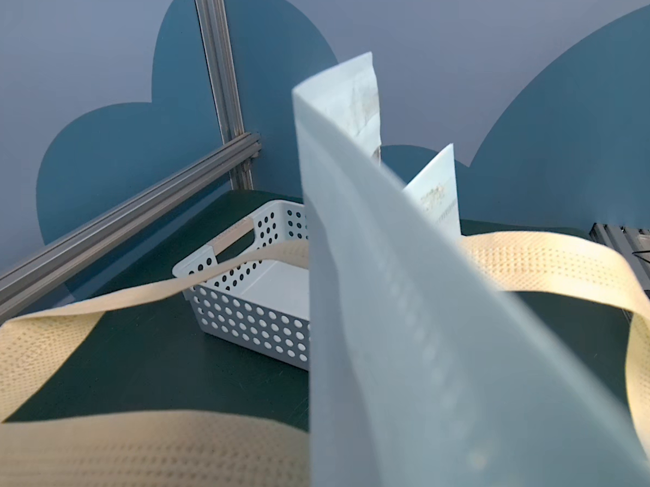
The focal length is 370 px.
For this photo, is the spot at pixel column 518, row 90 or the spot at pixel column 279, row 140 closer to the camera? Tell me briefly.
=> It looks like the spot at pixel column 518, row 90 is nearer.
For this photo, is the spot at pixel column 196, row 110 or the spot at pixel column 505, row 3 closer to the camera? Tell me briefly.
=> It looks like the spot at pixel column 505, row 3 is nearer.
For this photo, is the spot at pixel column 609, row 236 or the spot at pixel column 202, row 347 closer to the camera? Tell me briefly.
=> It looks like the spot at pixel column 202, row 347 is nearer.
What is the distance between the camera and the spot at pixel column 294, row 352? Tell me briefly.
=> The spot at pixel column 294, row 352 sits about 375 millimeters away.
